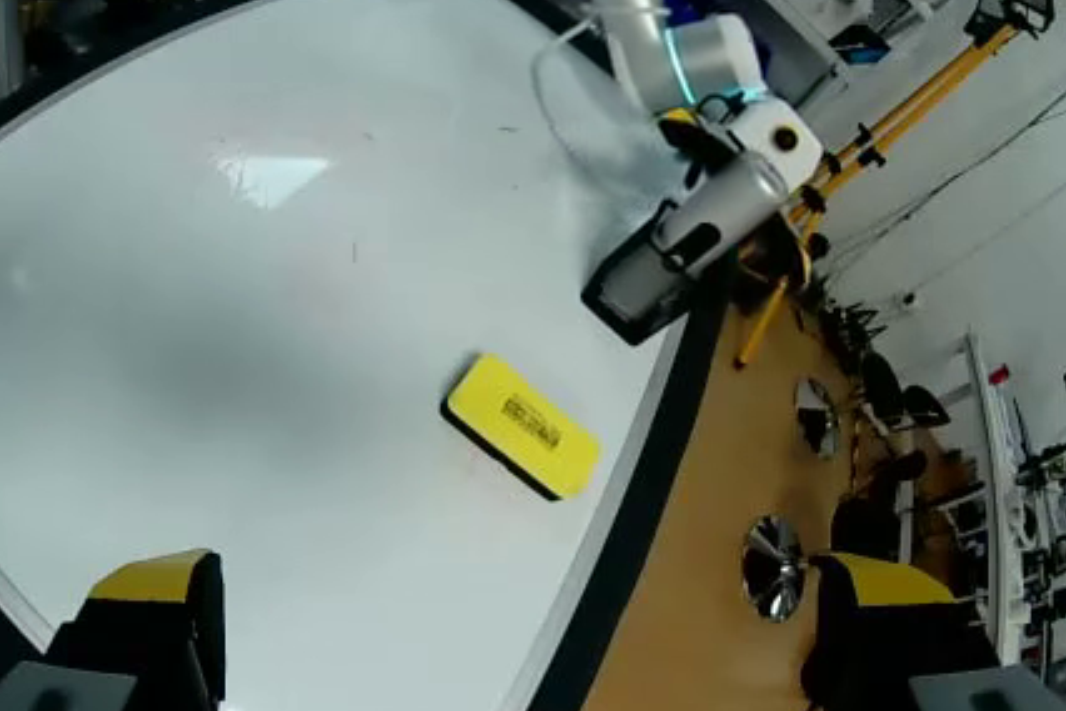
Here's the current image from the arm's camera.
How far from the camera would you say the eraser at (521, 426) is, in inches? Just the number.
13.7

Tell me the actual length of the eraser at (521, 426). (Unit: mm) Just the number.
117

